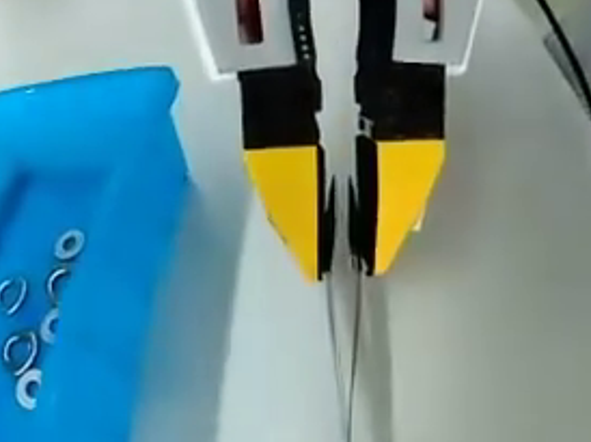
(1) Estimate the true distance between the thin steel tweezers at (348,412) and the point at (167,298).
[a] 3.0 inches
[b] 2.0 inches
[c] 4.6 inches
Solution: [a]
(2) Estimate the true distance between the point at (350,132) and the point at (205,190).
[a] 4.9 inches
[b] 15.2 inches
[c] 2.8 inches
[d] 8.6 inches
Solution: [c]
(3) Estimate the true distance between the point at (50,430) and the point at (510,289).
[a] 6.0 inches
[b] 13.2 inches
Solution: [a]
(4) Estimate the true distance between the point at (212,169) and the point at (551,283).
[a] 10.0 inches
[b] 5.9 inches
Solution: [b]
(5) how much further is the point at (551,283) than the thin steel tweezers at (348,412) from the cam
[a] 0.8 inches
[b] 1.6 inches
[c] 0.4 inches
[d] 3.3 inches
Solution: [a]
